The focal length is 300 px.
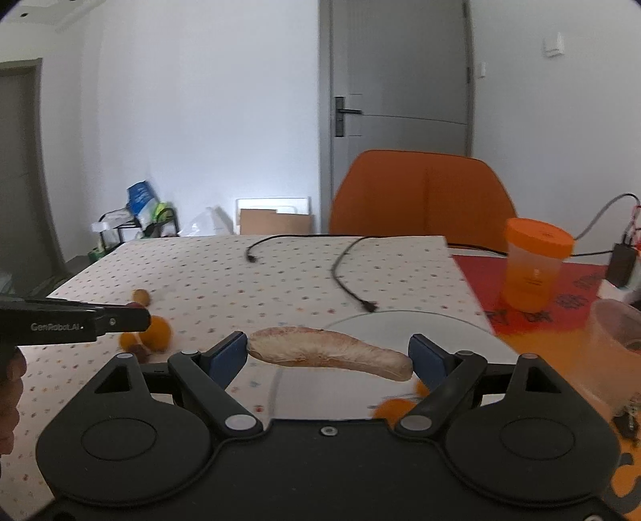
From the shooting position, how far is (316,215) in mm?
1737

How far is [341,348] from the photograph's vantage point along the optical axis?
4.80 inches

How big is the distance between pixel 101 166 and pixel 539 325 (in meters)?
2.56

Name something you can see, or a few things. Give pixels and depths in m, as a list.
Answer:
- long pale peeled fruit (331, 353): 0.120 m
- white plate (385, 325): 0.269 m

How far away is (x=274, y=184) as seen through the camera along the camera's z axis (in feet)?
5.55

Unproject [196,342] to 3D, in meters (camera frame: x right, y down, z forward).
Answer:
(-0.142, 0.082, 0.288)

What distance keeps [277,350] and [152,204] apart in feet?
6.47

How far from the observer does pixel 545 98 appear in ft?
2.34

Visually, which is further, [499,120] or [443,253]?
[499,120]

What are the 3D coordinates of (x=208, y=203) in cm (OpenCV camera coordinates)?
(-77.2, -39.3, 176.7)

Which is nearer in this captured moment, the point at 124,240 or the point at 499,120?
the point at 499,120

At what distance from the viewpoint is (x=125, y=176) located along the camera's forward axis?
1.72m

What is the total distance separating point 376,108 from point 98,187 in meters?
2.10

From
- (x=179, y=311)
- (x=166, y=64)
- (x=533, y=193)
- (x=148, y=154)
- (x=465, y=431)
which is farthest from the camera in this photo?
(x=148, y=154)

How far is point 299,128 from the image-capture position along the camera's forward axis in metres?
1.54

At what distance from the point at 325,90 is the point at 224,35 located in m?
0.75

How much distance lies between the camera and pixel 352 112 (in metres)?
1.46

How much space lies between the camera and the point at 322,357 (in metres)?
0.12
